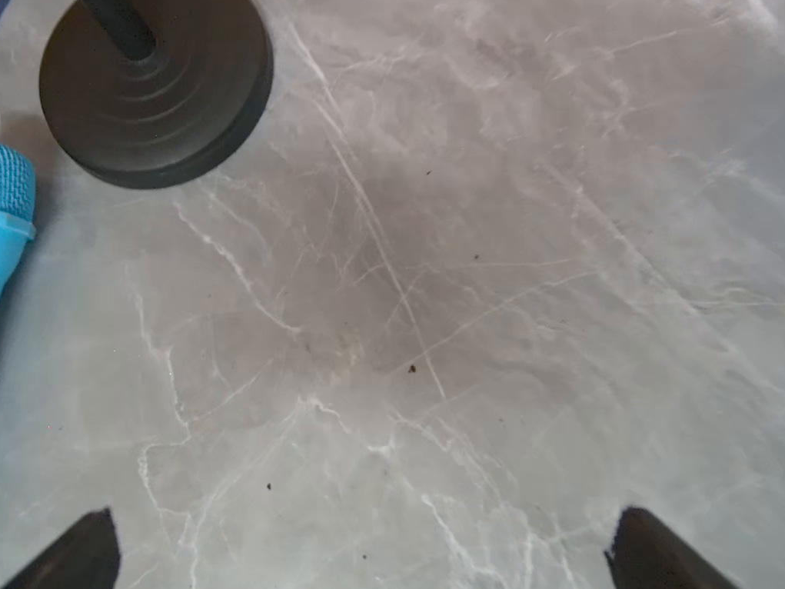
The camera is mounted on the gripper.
[INFO] fingers to the round stand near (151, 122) forward along the gripper's pointing direction (mm): 178
[INFO] the round stand offset above or below gripper aim (wrist camera) (mm): up: 27
[INFO] end effector lateral offset to the round stand (mm): left: 101
